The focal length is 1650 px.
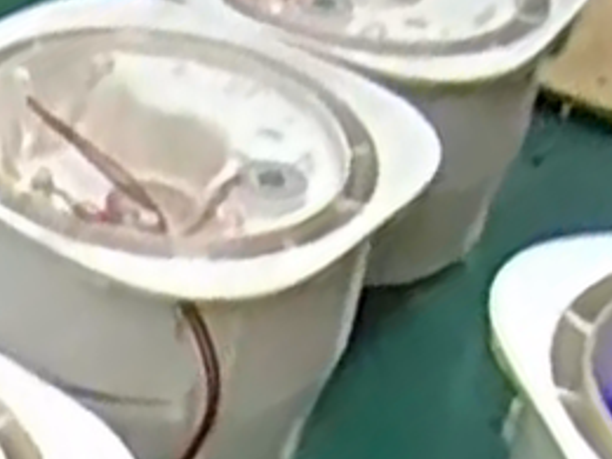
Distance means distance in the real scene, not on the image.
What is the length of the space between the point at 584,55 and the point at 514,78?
22.5 cm

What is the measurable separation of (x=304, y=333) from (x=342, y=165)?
5.0cm

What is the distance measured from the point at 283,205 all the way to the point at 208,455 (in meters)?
0.07

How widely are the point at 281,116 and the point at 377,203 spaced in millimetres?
49

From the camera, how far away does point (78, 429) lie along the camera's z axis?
1.186ft

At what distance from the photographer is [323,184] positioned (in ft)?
1.54

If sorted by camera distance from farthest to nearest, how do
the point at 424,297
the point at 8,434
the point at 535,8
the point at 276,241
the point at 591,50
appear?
1. the point at 591,50
2. the point at 535,8
3. the point at 424,297
4. the point at 276,241
5. the point at 8,434

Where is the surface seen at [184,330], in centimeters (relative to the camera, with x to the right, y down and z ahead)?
(-3.2, 2.7, 43.3)

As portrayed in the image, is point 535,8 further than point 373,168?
Yes

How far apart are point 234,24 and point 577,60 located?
29.4 cm

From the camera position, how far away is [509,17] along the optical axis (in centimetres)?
59.1

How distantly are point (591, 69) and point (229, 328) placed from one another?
38.4 centimetres

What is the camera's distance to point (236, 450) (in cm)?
46.4

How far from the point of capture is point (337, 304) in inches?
18.98

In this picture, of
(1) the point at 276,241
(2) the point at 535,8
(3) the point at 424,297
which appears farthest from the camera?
(2) the point at 535,8

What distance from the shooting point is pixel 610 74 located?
0.78 meters

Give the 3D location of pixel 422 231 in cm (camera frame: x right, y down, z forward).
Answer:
(4.1, 0.1, 59.5)

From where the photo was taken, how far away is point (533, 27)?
592 mm

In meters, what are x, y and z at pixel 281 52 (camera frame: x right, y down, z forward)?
(-0.008, -0.056, 0.526)

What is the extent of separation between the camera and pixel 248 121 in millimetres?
494

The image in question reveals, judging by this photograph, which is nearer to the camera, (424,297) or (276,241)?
(276,241)

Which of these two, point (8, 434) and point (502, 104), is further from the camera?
point (502, 104)

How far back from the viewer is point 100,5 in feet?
1.78
